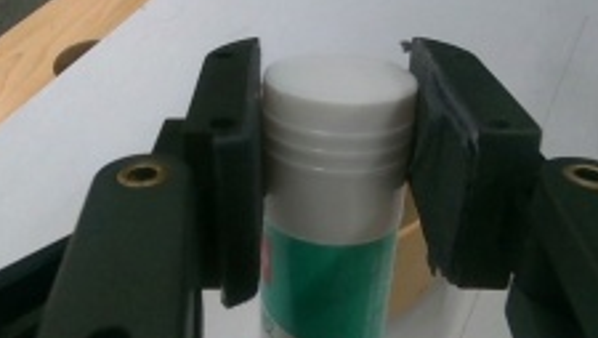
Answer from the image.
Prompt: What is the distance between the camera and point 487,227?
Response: 8.6 centimetres.

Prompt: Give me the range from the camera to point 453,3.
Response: 42.8 centimetres.

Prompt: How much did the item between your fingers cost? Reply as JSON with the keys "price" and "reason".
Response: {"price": null, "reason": "The photo doesn't show what the item cost, so I can't tell."}

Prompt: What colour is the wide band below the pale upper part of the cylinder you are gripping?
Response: Green

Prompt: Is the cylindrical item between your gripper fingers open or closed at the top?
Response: It is closed at the top.

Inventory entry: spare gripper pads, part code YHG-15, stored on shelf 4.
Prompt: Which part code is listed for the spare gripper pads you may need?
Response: YHG-15

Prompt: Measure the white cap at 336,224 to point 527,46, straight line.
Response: 34.0 centimetres.

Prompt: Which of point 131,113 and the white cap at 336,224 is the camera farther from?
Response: Point 131,113.

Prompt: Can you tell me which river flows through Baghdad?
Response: The Tigris

